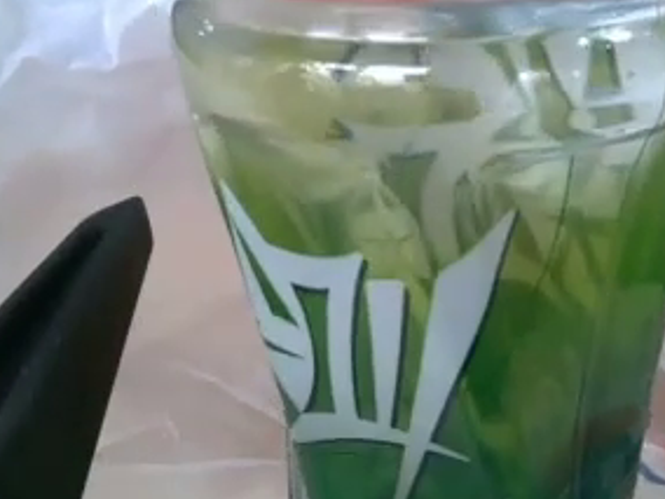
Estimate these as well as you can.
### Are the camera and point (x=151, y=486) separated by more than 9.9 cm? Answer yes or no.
Yes.

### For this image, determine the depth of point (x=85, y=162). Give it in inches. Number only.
9.3

